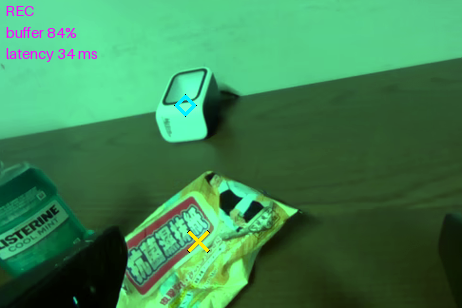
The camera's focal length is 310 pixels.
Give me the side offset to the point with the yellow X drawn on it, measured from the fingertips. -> left: 0.067 meters
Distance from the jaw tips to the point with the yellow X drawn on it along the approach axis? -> about 0.130 meters
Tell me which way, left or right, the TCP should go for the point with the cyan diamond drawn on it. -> left
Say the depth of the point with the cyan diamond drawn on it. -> about 0.497 meters
